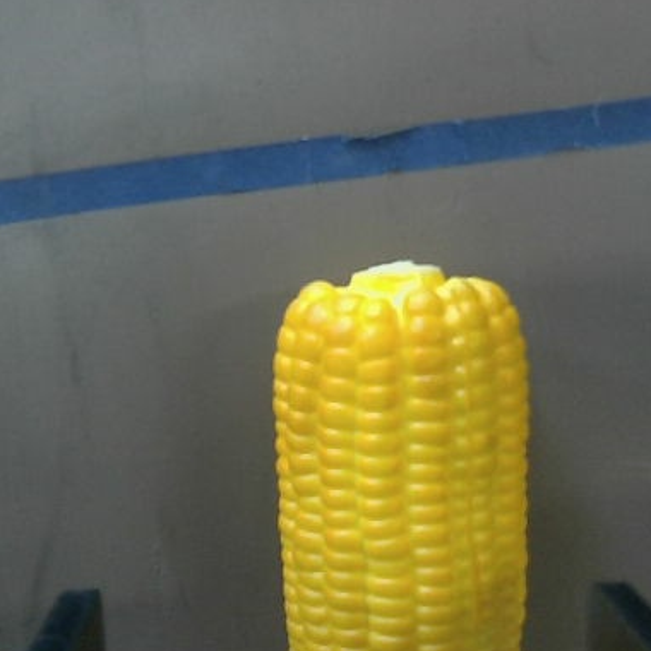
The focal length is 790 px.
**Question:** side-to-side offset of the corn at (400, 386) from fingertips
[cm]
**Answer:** 1.0 centimetres right

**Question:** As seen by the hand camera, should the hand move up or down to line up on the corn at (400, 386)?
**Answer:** Up

